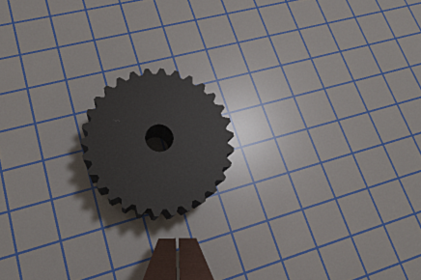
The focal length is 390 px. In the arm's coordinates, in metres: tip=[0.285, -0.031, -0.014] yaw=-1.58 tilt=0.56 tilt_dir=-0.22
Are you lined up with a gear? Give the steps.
Gear: at (168, 121)
Spot straight below the gripper: (174, 245)
Error right in the picture: about -0.003 m
Error up in the picture: about 0.038 m
Picture right, in the arm's axes = (cos(yaw), sin(yaw)) = (cos(-1.58), sin(-1.58)) = (-0.009, -1.000)
Picture up, in the arm's axes = (-sin(yaw), cos(yaw)) = (1.000, -0.009)
Move = error right * picture right + error up * picture up = -0.003 * (-0.009, -1.000) + 0.038 * (1.000, -0.009) = (0.038, 0.003) m
Goal = tip + move = (0.285, -0.031) + (0.038, 0.003) = (0.323, -0.028) m
Length of the move = sqrt(0.038^2 + 0.003^2) = 0.038 m
Lined up (within 0.02 m)? 0.038 >= 0.02, so no
